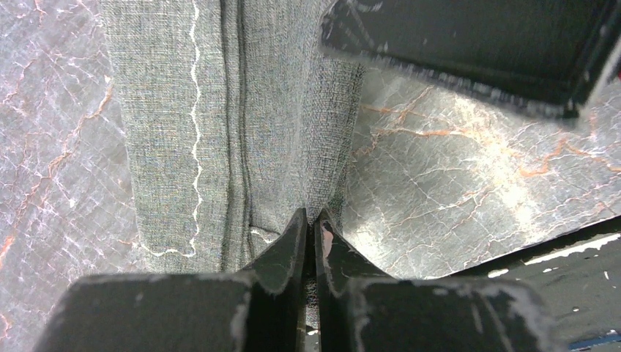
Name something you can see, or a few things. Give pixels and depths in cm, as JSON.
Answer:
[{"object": "dark grey stitched cloth napkin", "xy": [219, 125], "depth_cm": 18.1}]

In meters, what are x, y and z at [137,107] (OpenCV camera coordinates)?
(-0.105, -0.041, 0.185)

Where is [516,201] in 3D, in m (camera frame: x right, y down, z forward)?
(0.109, 0.013, 0.171)

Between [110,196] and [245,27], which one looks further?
[110,196]

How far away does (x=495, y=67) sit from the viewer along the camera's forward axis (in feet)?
0.234

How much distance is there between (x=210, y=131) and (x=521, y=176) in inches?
6.81

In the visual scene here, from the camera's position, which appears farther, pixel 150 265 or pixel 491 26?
pixel 150 265

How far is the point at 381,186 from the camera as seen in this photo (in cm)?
18.5

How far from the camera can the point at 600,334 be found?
0.588 ft

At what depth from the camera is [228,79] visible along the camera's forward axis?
17.4 centimetres

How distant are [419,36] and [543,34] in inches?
1.12

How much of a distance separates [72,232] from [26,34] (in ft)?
0.474

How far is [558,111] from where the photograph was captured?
58mm

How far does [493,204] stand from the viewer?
17.4 cm

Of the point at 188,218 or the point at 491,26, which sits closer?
the point at 491,26

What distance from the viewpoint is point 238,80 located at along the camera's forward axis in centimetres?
17.4

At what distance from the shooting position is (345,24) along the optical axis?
9.8 centimetres

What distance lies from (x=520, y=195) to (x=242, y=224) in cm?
15.9
